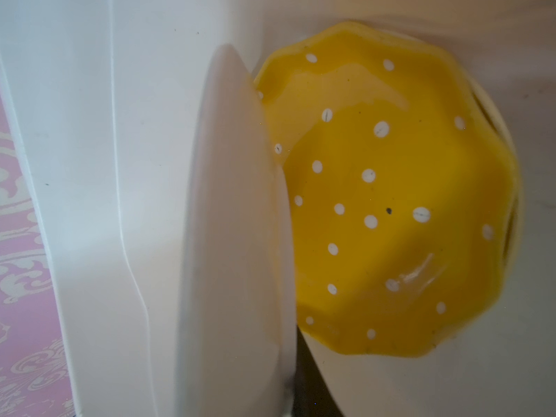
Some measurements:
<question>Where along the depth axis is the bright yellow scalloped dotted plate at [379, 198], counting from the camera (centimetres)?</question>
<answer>approximately 13.9 centimetres</answer>
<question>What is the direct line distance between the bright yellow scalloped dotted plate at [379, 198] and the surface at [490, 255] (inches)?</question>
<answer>approximately 2.1 inches</answer>
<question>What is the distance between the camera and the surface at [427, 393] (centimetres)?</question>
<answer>approximately 17.2 centimetres</answer>
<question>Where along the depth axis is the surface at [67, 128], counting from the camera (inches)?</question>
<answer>approximately 5.2 inches</answer>
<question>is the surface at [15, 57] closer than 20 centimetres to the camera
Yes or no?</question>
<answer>yes</answer>
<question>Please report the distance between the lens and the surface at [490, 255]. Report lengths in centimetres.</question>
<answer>approximately 11.1 centimetres</answer>
